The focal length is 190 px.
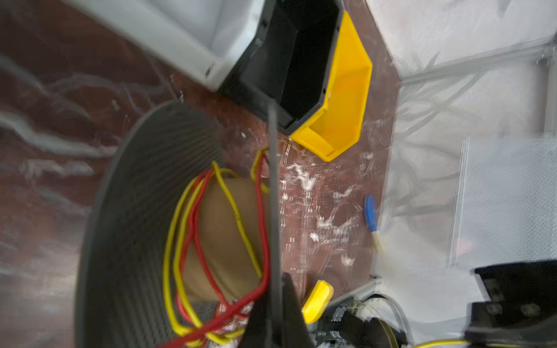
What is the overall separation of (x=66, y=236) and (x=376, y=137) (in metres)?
0.683

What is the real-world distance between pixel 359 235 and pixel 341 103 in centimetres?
37.9

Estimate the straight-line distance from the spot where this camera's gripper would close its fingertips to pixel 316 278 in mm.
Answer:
388

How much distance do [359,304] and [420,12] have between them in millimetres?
800

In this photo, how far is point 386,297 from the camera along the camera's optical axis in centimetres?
69.4

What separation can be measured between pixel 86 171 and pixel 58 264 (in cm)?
7.3

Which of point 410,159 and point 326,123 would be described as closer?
point 326,123

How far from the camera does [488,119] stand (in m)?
0.611

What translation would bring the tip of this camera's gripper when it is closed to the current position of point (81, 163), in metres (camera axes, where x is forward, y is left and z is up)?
(0.070, 0.164, 0.059)

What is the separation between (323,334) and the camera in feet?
1.534

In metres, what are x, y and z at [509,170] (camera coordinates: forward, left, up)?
(0.548, -0.652, 0.007)

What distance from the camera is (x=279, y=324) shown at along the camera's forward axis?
0.064 m

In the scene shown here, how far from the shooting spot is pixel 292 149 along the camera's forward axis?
0.346m

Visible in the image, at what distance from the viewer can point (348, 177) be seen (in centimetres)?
50.3

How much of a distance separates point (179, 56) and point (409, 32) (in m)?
0.720

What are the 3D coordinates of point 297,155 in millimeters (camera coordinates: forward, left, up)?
(356, -37, 31)

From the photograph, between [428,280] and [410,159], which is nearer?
[428,280]

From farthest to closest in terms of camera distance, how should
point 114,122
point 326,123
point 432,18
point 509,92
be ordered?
point 509,92 → point 432,18 → point 326,123 → point 114,122

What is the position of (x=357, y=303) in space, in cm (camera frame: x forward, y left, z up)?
(58.6, -24.1, -36.5)

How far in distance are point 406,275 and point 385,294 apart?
0.325ft

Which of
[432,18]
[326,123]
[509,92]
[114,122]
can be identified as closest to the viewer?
[114,122]

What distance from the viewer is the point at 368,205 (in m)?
0.597

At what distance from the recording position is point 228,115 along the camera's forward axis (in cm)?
25.3

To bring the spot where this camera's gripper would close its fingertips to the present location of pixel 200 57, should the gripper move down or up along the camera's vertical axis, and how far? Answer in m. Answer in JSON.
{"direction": "up", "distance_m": 0.154}

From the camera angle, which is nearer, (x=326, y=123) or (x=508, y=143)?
(x=326, y=123)

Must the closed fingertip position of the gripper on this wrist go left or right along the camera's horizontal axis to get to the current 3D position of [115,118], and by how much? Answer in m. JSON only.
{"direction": "left", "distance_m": 0.146}

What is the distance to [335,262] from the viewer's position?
0.493 metres
